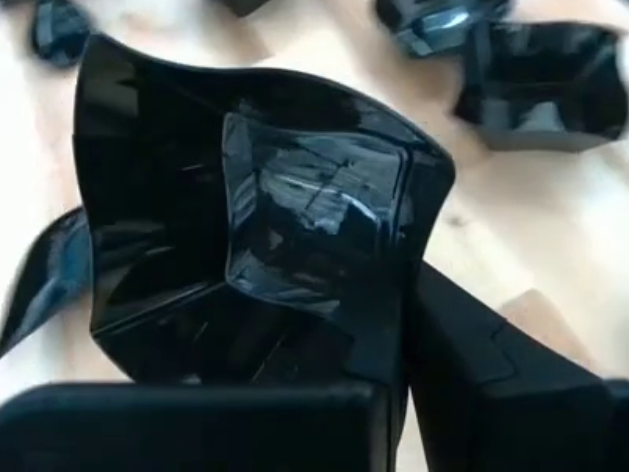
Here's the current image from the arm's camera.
Is the squarish glossy black dish located at x=545, y=97 narrow enough to fit between the fingers when they open to 6 centimeters?
a: Yes b: No

b

Choose right or left: which way should the squarish glossy black dish located at x=545, y=97 move to be centred horizontally in this photo?
a: right b: left

b

